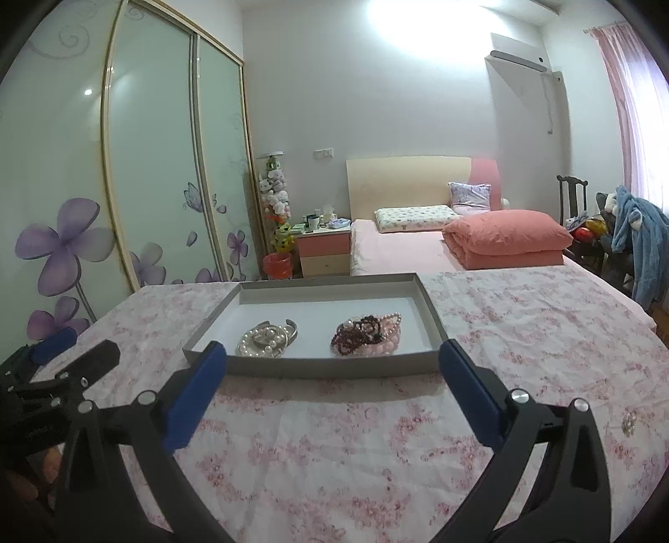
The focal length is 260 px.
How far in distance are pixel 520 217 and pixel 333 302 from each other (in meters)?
1.28

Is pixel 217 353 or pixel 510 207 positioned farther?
pixel 510 207

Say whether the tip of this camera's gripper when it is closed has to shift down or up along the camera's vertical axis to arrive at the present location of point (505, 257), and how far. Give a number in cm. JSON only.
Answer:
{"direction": "up", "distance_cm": 11.1}

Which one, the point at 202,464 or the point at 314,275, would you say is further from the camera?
the point at 314,275

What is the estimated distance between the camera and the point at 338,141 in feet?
6.94

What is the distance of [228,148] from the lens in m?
1.78

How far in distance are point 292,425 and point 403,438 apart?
0.10 metres

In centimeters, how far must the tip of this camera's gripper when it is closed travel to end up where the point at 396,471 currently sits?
13.8

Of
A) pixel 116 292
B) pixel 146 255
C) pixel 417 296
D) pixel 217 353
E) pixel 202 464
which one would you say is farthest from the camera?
pixel 146 255

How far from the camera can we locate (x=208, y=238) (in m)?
1.57

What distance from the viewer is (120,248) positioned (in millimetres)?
787

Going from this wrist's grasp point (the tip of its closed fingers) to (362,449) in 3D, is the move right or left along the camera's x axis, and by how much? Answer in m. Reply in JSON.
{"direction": "right", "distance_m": 0.025}

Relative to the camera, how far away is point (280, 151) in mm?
2180

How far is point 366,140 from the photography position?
82.35 inches

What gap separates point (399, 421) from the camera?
0.21 metres

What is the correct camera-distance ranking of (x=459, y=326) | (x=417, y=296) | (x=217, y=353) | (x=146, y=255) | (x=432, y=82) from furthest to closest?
1. (x=432, y=82)
2. (x=146, y=255)
3. (x=417, y=296)
4. (x=459, y=326)
5. (x=217, y=353)

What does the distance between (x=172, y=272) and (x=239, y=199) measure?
102.0 cm

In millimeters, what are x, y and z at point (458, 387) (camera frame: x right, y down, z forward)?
(49, 45, 85)

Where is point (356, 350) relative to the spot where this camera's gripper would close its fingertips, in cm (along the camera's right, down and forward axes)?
(2.7, 5.7, 16.9)

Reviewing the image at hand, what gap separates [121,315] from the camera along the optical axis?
0.45 meters

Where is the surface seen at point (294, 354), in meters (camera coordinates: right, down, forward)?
(-0.050, 0.105, 0.316)

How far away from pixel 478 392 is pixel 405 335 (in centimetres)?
26.5

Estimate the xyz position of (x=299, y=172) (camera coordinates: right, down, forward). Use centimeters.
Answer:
(-31.5, -93.0, 224.5)

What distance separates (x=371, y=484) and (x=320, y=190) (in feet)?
7.68

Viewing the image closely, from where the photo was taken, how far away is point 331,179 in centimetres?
224.8

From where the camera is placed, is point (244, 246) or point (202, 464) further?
point (244, 246)

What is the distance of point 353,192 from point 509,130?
1.81 m
